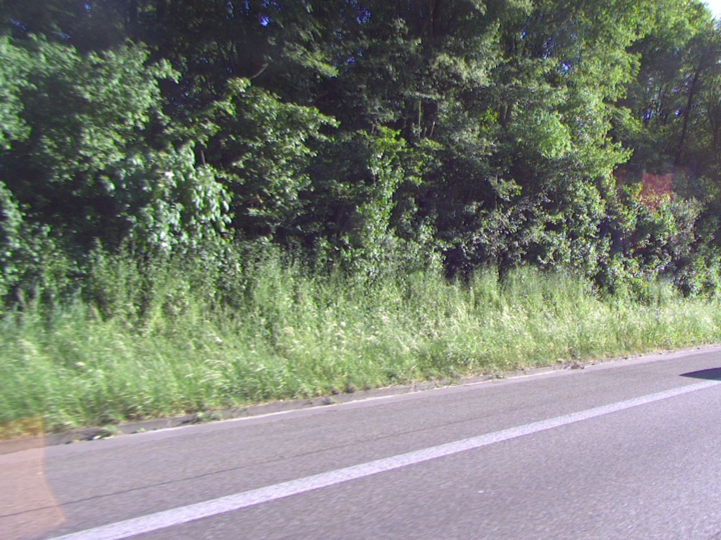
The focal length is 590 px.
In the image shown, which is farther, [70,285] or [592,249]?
[592,249]

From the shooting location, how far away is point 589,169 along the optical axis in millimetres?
19697

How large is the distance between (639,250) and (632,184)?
276 cm

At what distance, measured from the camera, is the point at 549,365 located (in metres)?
12.0

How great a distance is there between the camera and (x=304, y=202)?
13561 mm

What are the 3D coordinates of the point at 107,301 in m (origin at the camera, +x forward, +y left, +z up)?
(10.20, 4.20, -0.52)

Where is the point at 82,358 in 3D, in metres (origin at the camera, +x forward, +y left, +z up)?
(8.59, 3.89, -1.20)

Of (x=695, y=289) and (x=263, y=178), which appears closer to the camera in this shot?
(x=263, y=178)

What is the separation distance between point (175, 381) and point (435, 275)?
29.6 ft

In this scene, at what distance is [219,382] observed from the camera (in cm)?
789

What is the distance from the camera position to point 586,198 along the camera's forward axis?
19.0 meters

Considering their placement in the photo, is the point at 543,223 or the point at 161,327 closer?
the point at 161,327

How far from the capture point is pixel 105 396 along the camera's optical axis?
7.20 m

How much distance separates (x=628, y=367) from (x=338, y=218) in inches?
301

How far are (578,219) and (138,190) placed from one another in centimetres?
1413

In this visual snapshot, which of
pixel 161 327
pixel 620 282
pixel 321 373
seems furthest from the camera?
pixel 620 282

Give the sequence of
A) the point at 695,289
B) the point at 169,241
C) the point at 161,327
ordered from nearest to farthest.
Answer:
the point at 161,327, the point at 169,241, the point at 695,289

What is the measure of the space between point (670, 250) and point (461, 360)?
722 inches

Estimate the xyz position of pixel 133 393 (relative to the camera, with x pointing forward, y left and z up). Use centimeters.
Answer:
(722, 269, -143)

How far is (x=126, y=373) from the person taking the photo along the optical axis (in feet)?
24.2

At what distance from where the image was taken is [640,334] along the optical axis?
14.9 m

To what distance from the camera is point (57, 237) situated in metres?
11.0

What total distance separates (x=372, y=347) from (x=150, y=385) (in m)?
4.17
